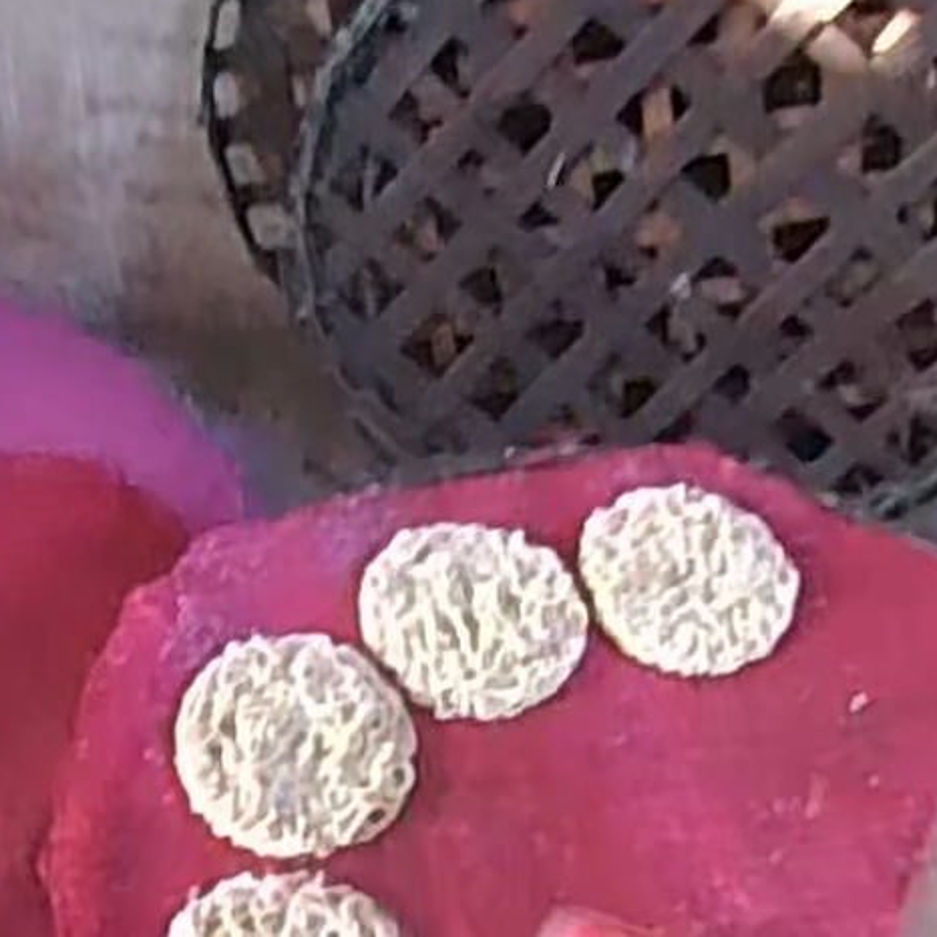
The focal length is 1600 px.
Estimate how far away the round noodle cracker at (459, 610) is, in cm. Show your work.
Endpoints: (358, 622), (590, 622)
Real span ≈ 8.1 cm
Span in pixels = 590 − 358 = 232 px
Depth = focal length × real span / span in pixels = 1600 × 8.1 / 232 = 55.9 cm
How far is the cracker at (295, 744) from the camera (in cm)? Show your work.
Endpoints: (173, 744), (418, 744)
Real span ≈ 8.0 cm
Span in pixels = 418 − 173 = 245 px
Depth = focal length × real span / span in pixels = 1600 × 8.0 / 245 = 52.2 cm
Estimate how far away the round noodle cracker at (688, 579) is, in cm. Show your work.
Endpoints: (580, 576), (801, 576)
Real span ≈ 7.8 cm
Span in pixels = 801 − 580 = 221 px
Depth = focal length × real span / span in pixels = 1600 × 7.8 / 221 = 56.5 cm
